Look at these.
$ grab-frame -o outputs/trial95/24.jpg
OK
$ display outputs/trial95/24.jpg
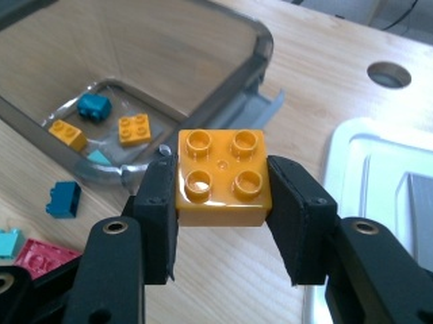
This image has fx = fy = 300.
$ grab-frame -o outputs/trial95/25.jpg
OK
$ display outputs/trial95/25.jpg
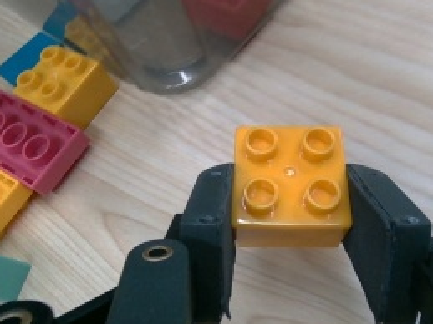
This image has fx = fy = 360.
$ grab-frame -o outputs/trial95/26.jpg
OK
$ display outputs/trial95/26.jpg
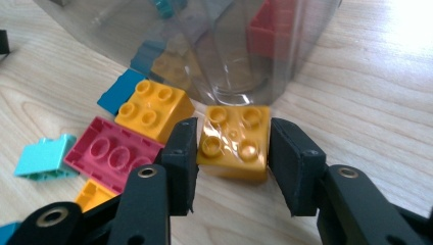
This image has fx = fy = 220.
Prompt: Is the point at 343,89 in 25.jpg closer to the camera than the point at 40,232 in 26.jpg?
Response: no

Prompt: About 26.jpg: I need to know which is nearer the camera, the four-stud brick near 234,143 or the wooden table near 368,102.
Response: the four-stud brick

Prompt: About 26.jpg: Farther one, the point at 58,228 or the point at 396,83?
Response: the point at 396,83

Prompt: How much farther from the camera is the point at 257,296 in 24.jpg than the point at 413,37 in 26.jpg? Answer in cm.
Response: 10.3 cm

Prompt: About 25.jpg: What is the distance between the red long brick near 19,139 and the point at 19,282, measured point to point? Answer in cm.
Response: roughly 6.8 cm

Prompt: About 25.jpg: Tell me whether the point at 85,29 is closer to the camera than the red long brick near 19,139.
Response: yes

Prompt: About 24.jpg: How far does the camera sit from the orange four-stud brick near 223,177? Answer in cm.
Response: roughly 9.5 cm

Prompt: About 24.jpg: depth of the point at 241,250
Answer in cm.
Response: roughly 24.9 cm

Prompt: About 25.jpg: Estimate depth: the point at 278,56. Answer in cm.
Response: roughly 17.6 cm

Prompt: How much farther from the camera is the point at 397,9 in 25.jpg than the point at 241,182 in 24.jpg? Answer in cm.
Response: 7.6 cm

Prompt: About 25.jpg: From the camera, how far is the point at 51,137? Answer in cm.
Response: roughly 17.2 cm

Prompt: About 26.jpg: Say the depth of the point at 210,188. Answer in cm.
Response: roughly 11.3 cm

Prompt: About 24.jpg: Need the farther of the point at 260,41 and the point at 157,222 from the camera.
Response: the point at 260,41

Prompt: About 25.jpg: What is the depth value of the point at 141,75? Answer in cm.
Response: roughly 16.3 cm

